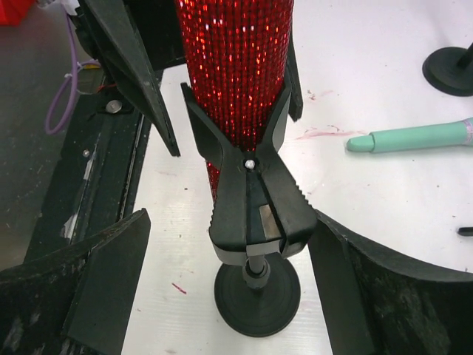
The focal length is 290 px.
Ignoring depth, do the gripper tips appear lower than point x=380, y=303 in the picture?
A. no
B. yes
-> A
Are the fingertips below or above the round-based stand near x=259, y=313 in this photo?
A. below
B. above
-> B
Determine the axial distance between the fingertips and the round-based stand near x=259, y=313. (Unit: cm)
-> 2.0 centimeters
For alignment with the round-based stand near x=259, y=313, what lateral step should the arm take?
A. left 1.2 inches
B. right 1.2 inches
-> B
